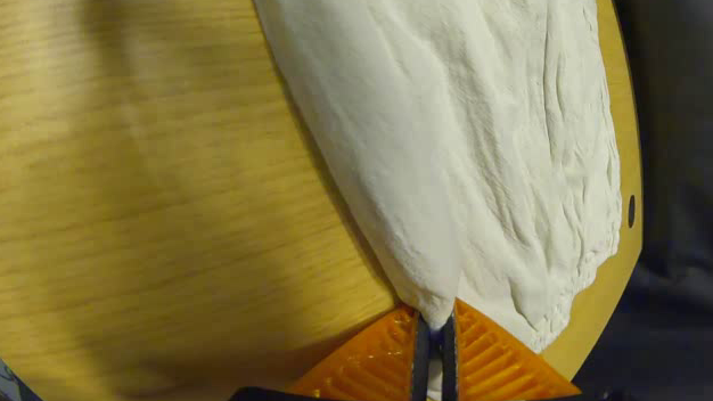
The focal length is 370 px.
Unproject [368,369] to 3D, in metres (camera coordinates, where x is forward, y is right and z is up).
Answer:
(0.097, 0.001, -0.056)

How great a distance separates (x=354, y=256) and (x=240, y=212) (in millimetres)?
44

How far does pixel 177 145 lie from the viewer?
0.276 feet

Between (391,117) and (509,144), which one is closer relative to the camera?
(391,117)

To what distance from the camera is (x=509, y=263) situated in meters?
0.16

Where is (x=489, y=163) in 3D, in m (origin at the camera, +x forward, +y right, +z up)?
(0.151, 0.057, 0.018)

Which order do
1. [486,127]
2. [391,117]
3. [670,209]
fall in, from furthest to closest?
[670,209] > [486,127] > [391,117]

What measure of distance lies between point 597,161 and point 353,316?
0.863 feet

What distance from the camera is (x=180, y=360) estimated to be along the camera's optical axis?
0.09 m

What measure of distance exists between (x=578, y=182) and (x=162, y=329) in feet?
0.85

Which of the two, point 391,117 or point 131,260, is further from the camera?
point 391,117

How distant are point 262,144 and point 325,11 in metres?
0.05

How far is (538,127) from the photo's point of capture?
0.625 feet

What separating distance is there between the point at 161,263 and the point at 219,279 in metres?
0.02

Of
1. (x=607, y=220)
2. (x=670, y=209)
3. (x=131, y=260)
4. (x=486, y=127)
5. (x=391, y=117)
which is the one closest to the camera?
(x=131, y=260)

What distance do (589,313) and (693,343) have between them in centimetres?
55.7

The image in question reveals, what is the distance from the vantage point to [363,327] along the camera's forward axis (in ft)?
0.41

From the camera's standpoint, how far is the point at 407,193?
121 millimetres

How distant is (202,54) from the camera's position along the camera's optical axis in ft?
0.28

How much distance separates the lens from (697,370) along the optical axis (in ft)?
1.48

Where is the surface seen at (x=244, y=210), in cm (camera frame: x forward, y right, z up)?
(9.8, -3.1, -0.4)

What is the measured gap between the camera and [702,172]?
1.311ft

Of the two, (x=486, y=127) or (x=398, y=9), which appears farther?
(x=486, y=127)
